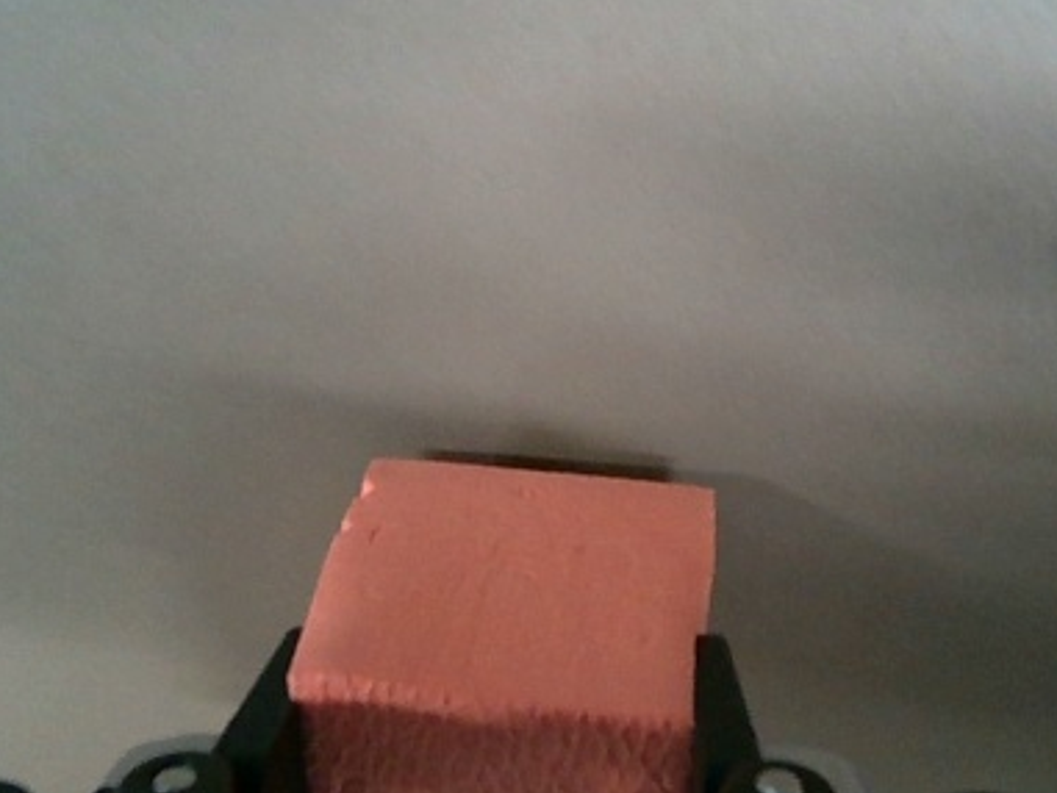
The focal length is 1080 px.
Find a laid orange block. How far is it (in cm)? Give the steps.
Location: (492, 666)
Endpoints: (303, 710), (690, 745)
Span in the image = sqrt((690 - 303)**2 + (745 - 710)**2) = 389 px
True span ~ 4.9 cm
Distance from the camera = focal length * true span / span in the image = 1080 * 4.9 / 389 = 13.6 cm
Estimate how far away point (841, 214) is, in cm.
18.4
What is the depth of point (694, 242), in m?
0.187
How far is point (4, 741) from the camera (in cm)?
22.9
